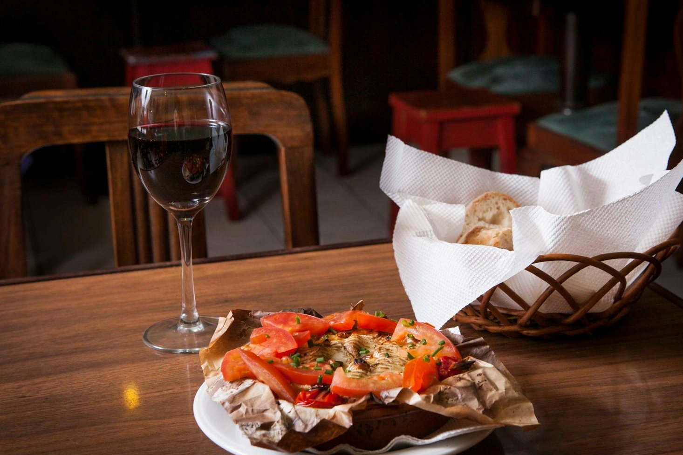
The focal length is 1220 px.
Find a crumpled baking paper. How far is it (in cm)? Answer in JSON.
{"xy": [320, 427], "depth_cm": 74.3}
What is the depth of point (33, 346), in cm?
95.5
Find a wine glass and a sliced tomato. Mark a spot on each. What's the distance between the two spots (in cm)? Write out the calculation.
Wine glass: at (180, 175), depth ~ 91.8 cm
Sliced tomato: at (364, 383), depth ~ 76.8 cm
Offset across the image ~ 19.9 cm
Depth offset = 91.8 - 76.8 = 15.0 cm
Straight-line distance = sqrt(offset across the image**2 + depth offset**2) = sqrt(19.9**2 + 15.0**2) = 24.9 cm
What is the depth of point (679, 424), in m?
0.825
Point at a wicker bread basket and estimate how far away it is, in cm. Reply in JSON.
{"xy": [579, 310], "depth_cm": 92.3}
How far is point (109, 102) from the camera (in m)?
1.307
